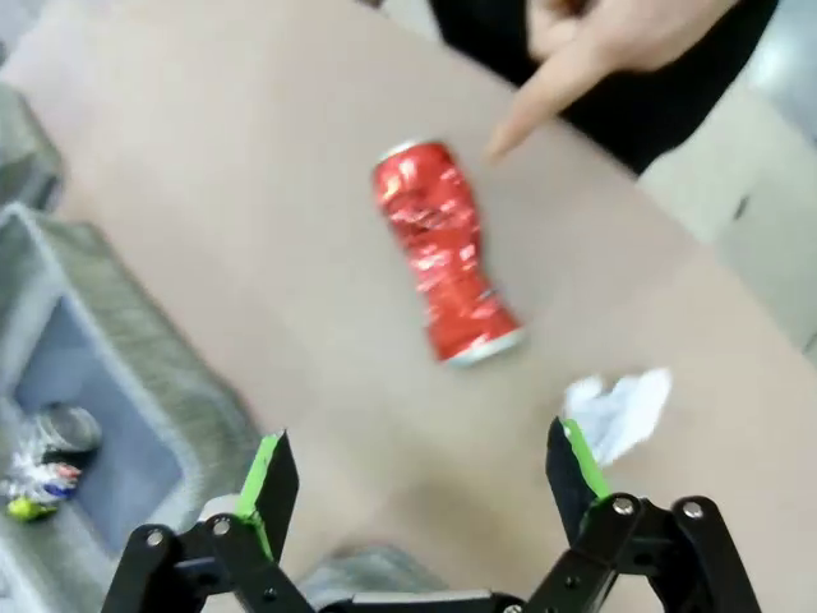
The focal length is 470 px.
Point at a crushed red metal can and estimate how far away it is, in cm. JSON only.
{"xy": [442, 249], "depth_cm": 24.4}
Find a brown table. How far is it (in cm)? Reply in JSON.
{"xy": [193, 153], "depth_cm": 33.2}
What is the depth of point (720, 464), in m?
0.242
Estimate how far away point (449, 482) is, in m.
0.270
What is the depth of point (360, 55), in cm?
31.7
